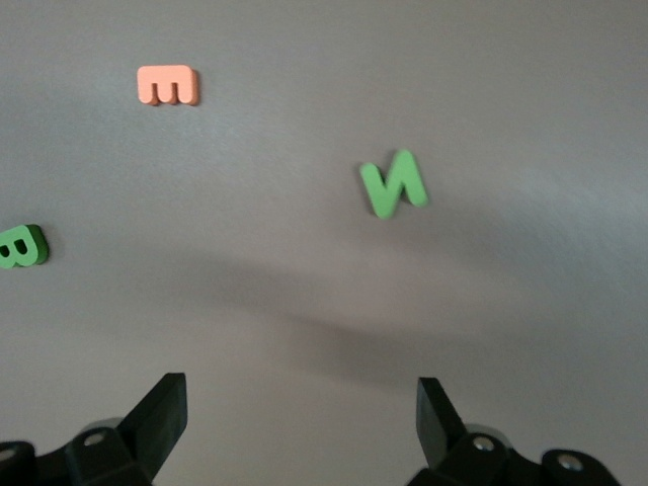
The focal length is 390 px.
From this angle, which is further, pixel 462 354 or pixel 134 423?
pixel 462 354

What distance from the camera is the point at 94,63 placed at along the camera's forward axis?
0.23 metres

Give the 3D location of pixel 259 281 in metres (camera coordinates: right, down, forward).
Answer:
(-0.042, 0.021, 0.244)

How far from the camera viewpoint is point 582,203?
0.734ft

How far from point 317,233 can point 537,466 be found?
161mm

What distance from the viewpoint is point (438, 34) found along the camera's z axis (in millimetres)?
213

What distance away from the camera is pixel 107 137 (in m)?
0.23

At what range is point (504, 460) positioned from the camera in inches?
3.88

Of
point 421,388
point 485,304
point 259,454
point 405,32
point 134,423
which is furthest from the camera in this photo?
point 259,454

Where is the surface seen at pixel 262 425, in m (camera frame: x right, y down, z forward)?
(-0.043, 0.119, 0.261)

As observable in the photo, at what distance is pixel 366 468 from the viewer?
26.1cm

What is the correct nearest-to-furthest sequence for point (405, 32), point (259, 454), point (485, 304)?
point (405, 32)
point (485, 304)
point (259, 454)

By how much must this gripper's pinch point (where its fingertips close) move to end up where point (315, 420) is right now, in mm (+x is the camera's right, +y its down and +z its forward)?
(3, 52, 93)

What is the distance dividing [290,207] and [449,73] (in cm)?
11.7

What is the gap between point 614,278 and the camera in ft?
0.75

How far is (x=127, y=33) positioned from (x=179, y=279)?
0.482 ft

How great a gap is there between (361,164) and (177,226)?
4.66 inches

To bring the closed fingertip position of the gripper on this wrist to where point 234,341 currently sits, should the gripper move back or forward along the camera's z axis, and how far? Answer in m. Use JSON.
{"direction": "forward", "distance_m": 0.087}

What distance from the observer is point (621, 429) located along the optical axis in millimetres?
246

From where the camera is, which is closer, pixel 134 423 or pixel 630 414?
pixel 134 423

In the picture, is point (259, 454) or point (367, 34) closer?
point (367, 34)

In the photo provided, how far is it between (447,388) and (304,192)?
0.15 m

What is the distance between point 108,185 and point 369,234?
16.2 centimetres

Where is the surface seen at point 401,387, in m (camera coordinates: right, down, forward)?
(0.047, 0.089, 0.250)

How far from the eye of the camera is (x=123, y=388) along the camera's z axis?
10.34 inches

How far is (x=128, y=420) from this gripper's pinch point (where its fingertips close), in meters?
0.07

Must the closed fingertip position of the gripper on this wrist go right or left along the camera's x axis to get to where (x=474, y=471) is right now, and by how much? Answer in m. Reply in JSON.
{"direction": "right", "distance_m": 0.046}
